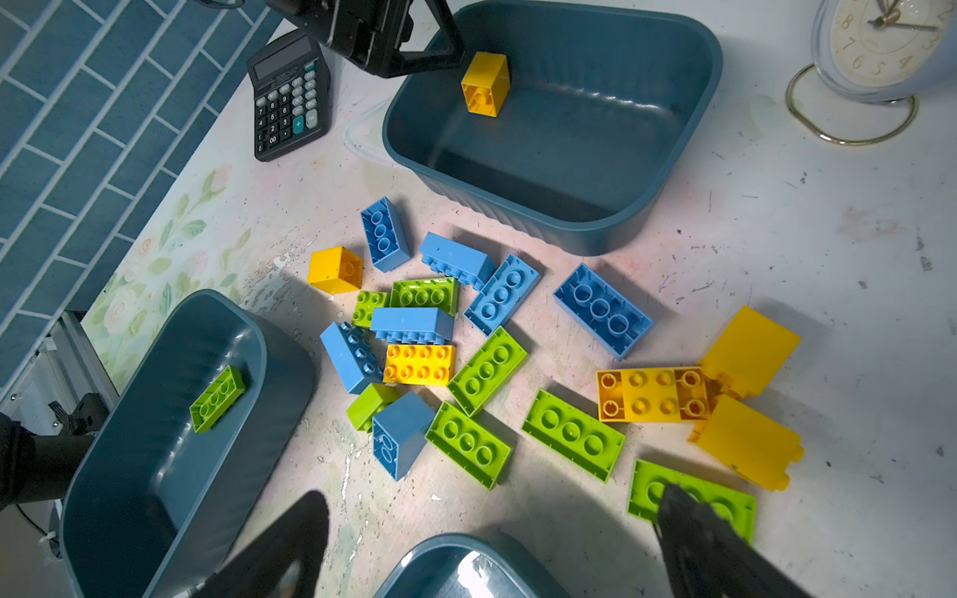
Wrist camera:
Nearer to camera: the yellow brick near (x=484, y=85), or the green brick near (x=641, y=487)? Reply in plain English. Closer: the green brick
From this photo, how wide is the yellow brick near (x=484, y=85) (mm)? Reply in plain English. Close to 47 mm.
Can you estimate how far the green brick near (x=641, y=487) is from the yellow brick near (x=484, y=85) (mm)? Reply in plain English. My estimate is 333 mm.
